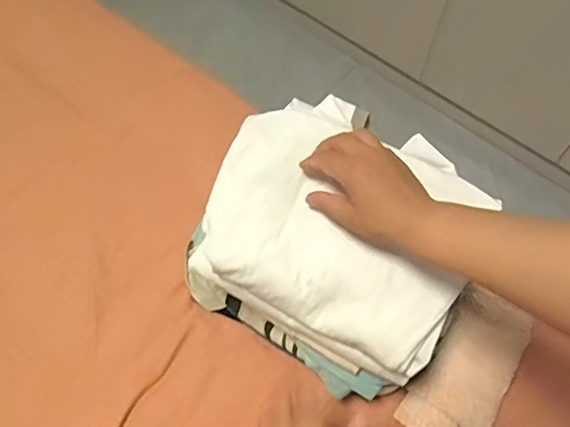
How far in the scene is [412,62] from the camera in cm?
158.2

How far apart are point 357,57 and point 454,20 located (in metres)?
0.36

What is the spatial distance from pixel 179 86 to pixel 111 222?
0.27 m

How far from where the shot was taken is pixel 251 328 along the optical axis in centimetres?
72.9

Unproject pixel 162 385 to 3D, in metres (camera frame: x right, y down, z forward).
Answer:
(-0.159, 0.223, 0.707)

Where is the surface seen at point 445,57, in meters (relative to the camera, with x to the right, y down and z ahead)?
(0.443, -0.429, 1.492)

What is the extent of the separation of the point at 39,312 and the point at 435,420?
535mm

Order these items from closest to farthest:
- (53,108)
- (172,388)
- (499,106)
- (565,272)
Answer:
(565,272) < (172,388) < (53,108) < (499,106)

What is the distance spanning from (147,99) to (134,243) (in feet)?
0.87

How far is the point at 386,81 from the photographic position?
1.69m

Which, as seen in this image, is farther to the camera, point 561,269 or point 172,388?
point 172,388

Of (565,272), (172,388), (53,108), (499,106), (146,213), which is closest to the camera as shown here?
(565,272)

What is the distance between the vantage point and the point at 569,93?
52.00 inches

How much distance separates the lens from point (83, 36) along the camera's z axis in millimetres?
970

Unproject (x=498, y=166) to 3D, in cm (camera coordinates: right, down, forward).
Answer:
(62.9, -13.8, 159.3)

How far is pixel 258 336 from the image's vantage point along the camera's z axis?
72.4 centimetres

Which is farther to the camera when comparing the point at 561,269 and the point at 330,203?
the point at 330,203

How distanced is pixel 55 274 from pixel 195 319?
0.21 meters

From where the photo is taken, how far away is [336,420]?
0.69m

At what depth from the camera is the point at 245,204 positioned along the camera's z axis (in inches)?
21.85

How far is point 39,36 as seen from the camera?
970mm

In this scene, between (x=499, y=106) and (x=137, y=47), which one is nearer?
(x=137, y=47)

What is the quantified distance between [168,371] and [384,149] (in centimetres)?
41.8
